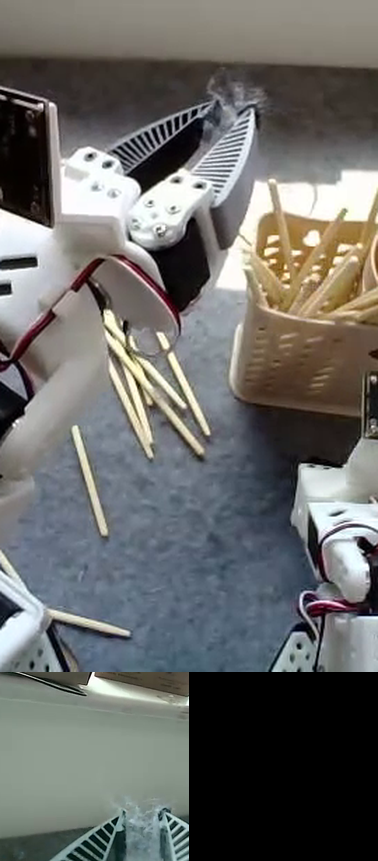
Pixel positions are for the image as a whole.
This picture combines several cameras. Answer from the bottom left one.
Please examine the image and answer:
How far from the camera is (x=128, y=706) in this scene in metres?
0.477

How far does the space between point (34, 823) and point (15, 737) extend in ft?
0.537

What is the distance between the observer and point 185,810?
2.272 ft

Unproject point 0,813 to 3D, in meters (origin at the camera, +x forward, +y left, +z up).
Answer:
(0.506, 0.144, -0.073)

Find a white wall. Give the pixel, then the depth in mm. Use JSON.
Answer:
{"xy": [130, 752], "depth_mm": 541}

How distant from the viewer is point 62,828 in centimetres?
57.2

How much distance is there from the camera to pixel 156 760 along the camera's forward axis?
1.888 feet

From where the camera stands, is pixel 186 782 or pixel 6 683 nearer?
pixel 6 683

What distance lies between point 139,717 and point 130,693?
0.041 metres

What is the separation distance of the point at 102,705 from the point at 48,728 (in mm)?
84

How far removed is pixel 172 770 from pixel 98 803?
0.164 metres

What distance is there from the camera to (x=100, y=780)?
55.0 centimetres

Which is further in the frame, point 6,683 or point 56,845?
point 56,845

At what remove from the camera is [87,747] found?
503 mm

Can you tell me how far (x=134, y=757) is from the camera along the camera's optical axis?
551mm

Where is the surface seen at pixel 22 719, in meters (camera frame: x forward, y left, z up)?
(0.440, 0.096, 0.063)

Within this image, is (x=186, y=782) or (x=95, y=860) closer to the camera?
(x=95, y=860)

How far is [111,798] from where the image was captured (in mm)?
581
